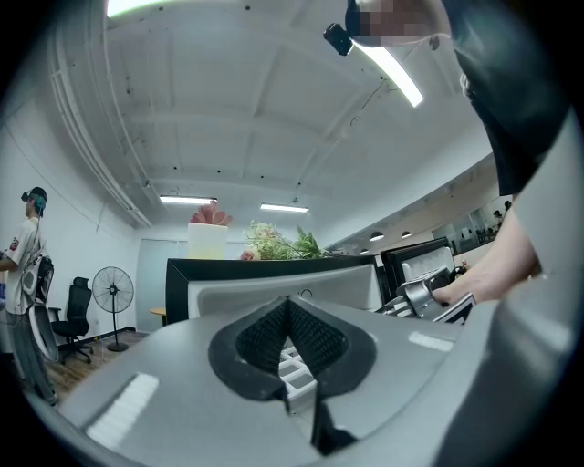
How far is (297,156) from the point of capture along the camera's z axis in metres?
3.147

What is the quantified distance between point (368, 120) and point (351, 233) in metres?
3.212

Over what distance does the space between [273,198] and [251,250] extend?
4319 mm

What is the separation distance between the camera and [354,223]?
4.243 m

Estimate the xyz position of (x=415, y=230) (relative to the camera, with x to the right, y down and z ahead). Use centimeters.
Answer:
(414.3, -5.9, 367.3)

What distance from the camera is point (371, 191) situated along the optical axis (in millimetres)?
3660

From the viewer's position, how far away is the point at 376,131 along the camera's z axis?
2.445 meters

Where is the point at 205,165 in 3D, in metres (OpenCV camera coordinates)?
(-2.095, -1.633, 2.856)

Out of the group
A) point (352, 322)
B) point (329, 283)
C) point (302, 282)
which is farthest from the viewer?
point (329, 283)

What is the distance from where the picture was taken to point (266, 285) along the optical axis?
0.163 metres

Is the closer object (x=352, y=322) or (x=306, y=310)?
(x=352, y=322)

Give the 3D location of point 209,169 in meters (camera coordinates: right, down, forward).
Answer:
(-2.068, -1.590, 2.993)

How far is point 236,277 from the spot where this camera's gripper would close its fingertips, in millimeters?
75

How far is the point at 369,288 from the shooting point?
0.313 meters

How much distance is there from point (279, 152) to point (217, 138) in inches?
55.61

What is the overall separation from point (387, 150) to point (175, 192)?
17.635 feet

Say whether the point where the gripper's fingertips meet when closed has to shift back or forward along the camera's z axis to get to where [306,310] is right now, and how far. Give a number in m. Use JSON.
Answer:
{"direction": "back", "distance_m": 0.030}

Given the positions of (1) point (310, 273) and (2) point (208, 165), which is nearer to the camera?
(1) point (310, 273)

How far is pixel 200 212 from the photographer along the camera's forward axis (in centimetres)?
16.4

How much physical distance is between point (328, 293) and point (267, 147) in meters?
3.242

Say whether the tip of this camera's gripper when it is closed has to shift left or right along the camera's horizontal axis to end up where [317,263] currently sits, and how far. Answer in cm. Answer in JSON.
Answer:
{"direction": "right", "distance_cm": 3.3}

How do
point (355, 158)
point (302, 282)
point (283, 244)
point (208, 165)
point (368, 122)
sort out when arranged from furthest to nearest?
point (355, 158), point (208, 165), point (368, 122), point (283, 244), point (302, 282)

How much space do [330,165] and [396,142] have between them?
180.7 cm

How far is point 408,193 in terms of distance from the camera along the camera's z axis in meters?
2.819

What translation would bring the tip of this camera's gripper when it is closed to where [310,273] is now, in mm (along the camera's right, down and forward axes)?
(21, 9, 91)

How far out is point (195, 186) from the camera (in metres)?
3.185
